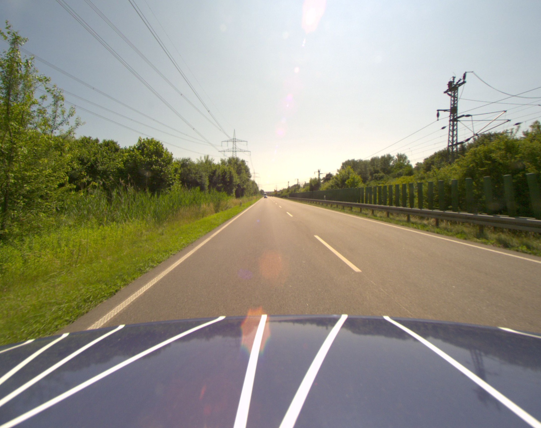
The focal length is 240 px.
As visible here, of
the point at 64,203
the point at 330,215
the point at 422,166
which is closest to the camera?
the point at 64,203

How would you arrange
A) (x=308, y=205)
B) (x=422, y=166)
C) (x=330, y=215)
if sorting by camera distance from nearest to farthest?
1. (x=330, y=215)
2. (x=308, y=205)
3. (x=422, y=166)

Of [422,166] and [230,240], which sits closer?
[230,240]

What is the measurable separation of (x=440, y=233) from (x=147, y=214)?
1319 centimetres

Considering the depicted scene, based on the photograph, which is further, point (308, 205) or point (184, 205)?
point (308, 205)

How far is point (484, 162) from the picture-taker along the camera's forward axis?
1080 cm

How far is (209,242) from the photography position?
8.54m

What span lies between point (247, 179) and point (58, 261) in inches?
2186

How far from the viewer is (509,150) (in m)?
9.87

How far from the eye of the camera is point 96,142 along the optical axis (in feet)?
92.6

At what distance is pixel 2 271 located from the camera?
19.8 feet

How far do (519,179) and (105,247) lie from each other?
14.9m

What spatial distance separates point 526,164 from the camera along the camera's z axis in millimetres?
9101

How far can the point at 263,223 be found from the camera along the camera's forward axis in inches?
537

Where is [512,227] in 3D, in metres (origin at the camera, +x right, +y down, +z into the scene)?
(6.54, 0.35, 6.68)

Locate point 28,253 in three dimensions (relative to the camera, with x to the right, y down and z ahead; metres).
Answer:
(-7.39, 1.17, 7.12)

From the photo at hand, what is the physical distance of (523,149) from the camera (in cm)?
981

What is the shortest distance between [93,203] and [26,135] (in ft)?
13.9

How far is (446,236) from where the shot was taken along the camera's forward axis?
8.69 meters

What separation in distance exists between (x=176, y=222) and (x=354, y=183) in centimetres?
2133

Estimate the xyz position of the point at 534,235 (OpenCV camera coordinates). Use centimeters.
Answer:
(655, 50, 614)

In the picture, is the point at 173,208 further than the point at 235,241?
Yes

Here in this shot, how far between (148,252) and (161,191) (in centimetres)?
1024
